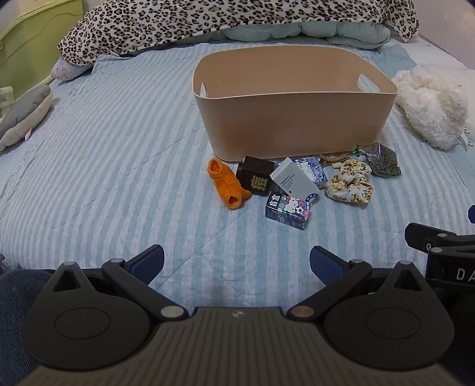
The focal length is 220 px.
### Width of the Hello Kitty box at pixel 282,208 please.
1.2 in

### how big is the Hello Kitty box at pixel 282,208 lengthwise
1.9 in

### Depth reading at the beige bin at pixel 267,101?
9.1 in

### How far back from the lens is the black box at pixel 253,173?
10.5 in

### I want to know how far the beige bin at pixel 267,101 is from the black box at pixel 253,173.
3.5 in

